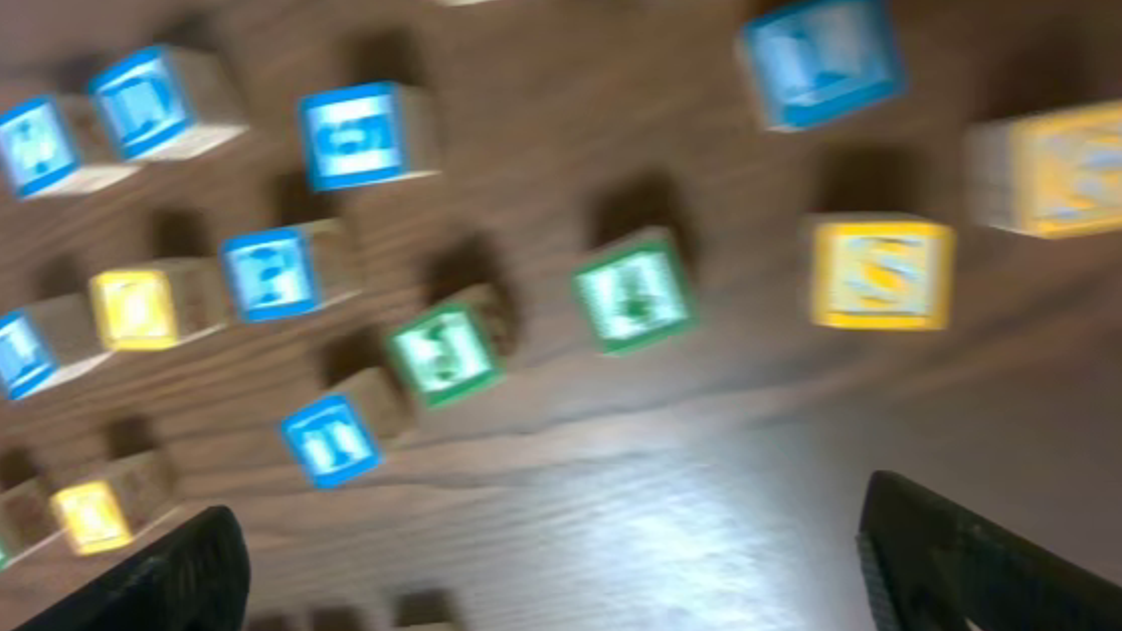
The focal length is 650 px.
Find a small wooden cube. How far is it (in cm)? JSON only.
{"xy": [1072, 169], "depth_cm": 16.5}
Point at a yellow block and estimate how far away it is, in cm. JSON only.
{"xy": [881, 290], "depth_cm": 18.2}
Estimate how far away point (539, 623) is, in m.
0.270
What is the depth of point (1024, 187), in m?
0.169
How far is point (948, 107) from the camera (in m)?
0.194
